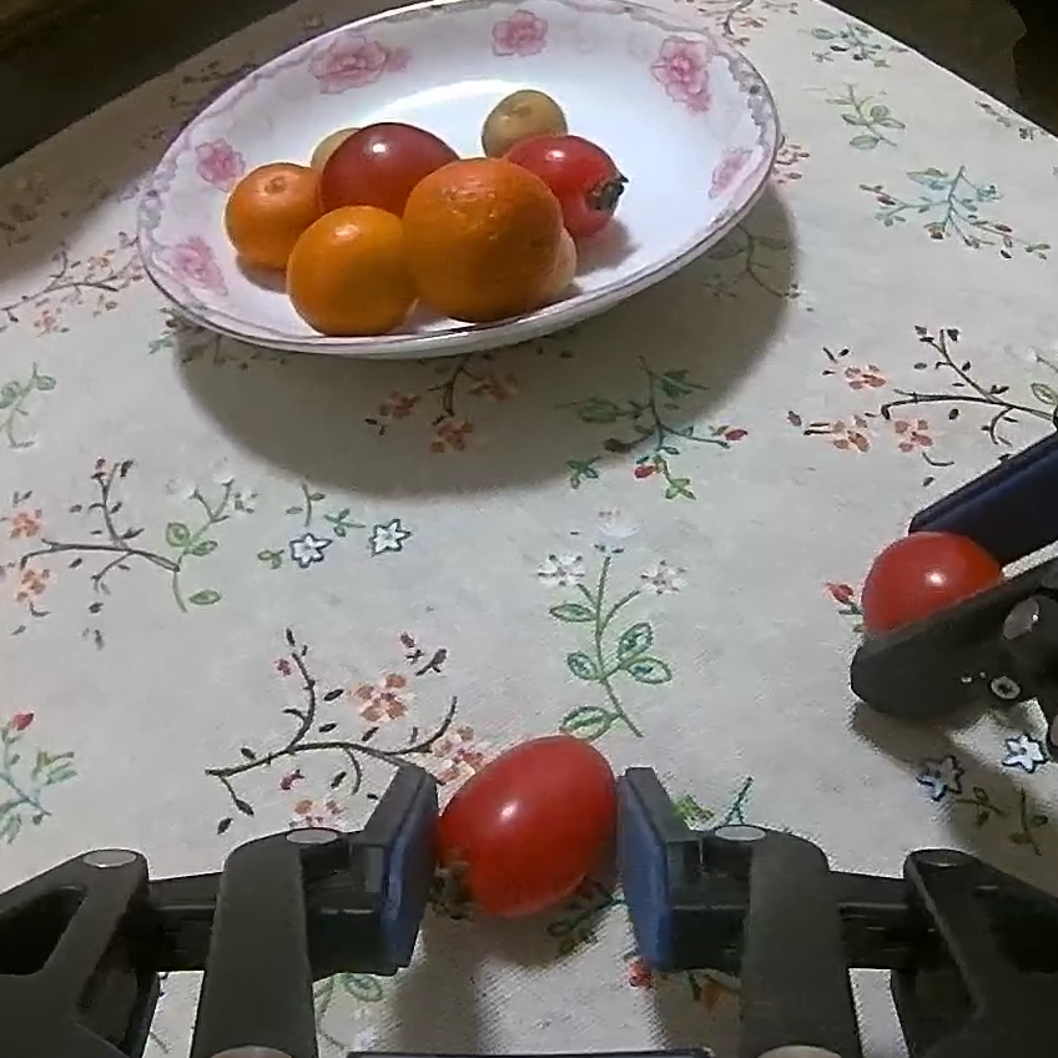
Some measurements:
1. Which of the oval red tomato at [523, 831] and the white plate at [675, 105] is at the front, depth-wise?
The oval red tomato
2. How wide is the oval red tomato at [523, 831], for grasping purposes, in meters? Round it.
0.03 m
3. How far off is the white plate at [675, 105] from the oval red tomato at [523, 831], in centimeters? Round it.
23 cm
